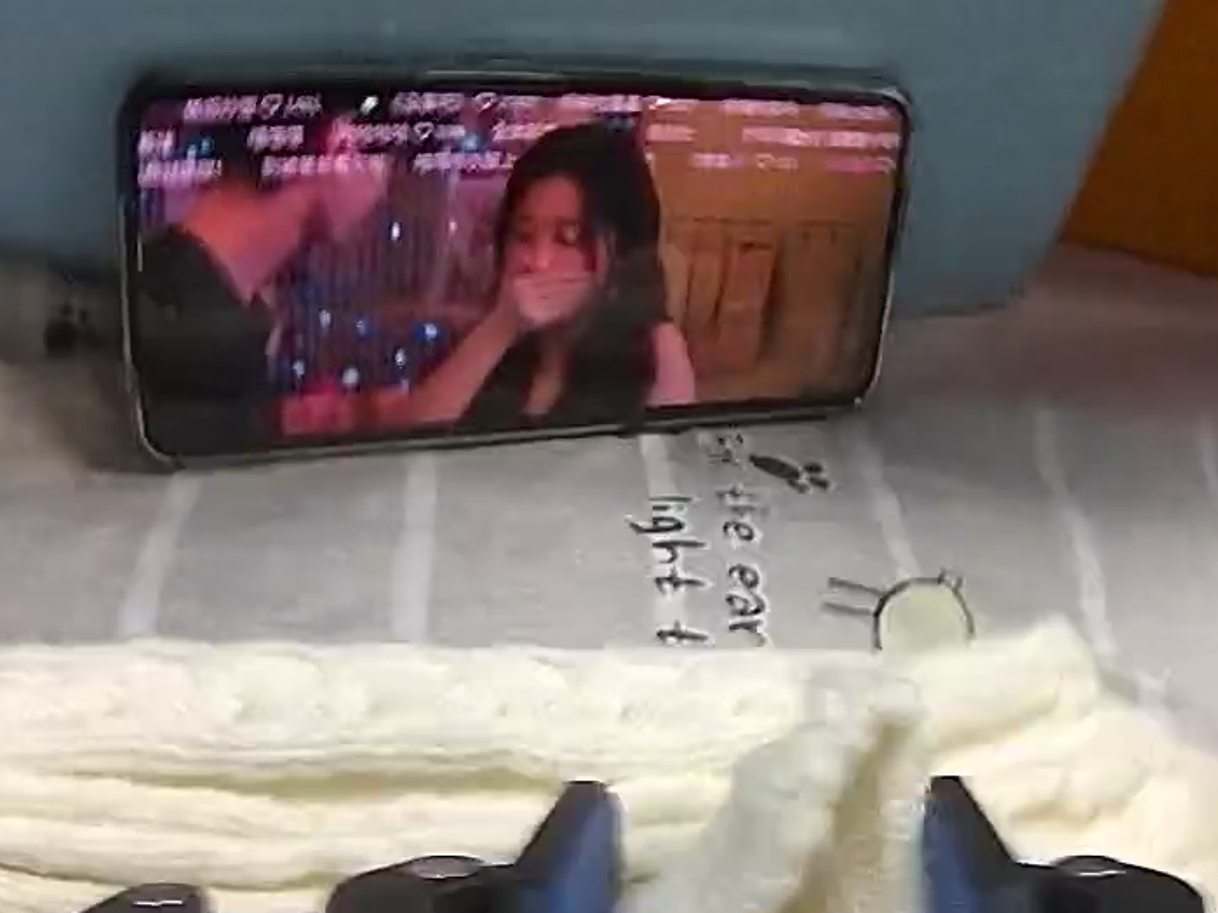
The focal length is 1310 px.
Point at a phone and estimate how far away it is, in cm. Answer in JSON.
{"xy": [350, 258], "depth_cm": 22.6}
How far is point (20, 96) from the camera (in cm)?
19.4
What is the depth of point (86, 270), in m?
0.22
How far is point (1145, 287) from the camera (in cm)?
37.6
